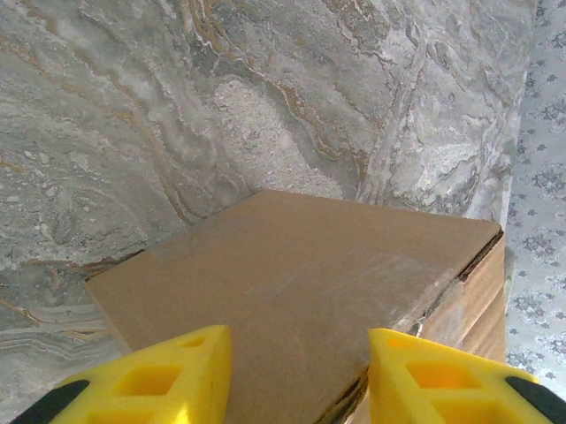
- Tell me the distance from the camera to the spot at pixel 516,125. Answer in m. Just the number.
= 0.544
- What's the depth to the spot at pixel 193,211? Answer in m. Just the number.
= 0.226
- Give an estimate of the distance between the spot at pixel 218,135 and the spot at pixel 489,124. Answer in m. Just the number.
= 0.422
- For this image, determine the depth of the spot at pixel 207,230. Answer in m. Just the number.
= 0.205
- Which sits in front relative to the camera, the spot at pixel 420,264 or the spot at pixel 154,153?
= spot at pixel 420,264
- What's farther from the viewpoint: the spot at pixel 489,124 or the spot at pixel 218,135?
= spot at pixel 489,124
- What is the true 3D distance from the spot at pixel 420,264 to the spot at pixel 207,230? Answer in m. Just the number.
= 0.128
